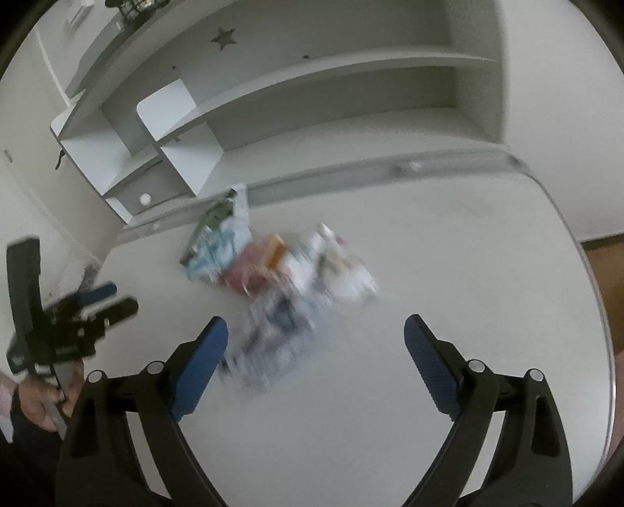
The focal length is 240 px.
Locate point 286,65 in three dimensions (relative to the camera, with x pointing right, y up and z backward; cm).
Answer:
(-4.1, 31.5, -31.1)

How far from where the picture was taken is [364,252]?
20.5 cm

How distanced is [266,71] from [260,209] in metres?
0.26

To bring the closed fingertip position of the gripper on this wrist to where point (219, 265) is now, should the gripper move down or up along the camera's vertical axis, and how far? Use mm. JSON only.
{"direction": "up", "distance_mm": 25}

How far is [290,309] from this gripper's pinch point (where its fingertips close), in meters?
0.04

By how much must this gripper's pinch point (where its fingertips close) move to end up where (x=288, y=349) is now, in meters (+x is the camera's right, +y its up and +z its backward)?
(-0.017, -0.033, -0.034)

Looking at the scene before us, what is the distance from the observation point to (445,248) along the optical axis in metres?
0.18

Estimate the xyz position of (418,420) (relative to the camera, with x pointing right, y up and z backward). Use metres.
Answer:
(0.068, -0.107, -0.113)

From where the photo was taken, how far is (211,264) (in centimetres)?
21.3

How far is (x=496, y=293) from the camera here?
0.464 feet

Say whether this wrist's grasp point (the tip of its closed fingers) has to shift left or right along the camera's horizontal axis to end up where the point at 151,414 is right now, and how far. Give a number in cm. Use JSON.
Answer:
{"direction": "left", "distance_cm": 4.7}

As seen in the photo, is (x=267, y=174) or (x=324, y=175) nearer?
(x=324, y=175)

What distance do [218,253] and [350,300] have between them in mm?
129

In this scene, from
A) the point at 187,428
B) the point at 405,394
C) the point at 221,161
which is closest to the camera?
the point at 405,394

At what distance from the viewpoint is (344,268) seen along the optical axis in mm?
175

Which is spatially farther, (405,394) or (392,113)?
(392,113)

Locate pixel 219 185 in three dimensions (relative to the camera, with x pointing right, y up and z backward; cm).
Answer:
(-15.2, 11.2, -36.9)

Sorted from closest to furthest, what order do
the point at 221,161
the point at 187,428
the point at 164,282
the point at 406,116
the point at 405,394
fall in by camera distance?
the point at 405,394 < the point at 187,428 < the point at 164,282 < the point at 406,116 < the point at 221,161

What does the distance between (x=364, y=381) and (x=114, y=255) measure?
534mm

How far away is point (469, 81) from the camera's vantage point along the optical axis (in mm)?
235

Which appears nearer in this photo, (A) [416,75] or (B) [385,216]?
(B) [385,216]

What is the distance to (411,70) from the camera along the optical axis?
0.937 feet

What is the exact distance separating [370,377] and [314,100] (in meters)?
0.41

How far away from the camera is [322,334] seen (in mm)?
173

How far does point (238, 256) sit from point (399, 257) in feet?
0.47

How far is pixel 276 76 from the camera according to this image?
269 mm

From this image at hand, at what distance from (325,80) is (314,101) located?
0.151ft
